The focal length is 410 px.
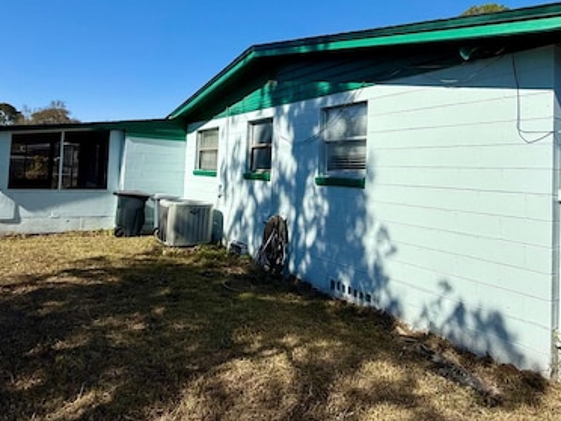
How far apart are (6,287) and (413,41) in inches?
248

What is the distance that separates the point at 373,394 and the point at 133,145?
32.6 ft

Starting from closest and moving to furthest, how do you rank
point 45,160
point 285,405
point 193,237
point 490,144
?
point 285,405, point 490,144, point 193,237, point 45,160

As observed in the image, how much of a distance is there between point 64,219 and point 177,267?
5.04 m

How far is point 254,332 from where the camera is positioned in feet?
15.3

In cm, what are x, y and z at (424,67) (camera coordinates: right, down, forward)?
(169, -168, 450)

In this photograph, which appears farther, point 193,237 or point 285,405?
point 193,237

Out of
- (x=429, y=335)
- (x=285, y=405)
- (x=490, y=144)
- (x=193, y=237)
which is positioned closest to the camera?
(x=285, y=405)

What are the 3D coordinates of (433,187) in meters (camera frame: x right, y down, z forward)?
(1.71, -0.27, 4.45)

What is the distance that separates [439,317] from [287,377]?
187 cm

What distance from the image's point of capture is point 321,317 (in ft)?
17.0

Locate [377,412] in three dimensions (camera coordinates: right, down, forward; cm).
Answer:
(71, 142, 313)

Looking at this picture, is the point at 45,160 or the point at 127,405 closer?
the point at 127,405

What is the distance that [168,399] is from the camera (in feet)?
10.9

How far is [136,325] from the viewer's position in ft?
15.9

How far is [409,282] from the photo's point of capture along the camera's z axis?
190 inches

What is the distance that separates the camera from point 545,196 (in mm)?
3441

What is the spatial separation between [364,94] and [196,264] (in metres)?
4.47

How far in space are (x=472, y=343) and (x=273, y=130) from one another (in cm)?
473

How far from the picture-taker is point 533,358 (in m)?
3.66

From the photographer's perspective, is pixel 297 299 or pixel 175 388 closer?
pixel 175 388

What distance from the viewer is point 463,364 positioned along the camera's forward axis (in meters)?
3.97

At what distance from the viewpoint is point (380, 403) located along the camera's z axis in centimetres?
325
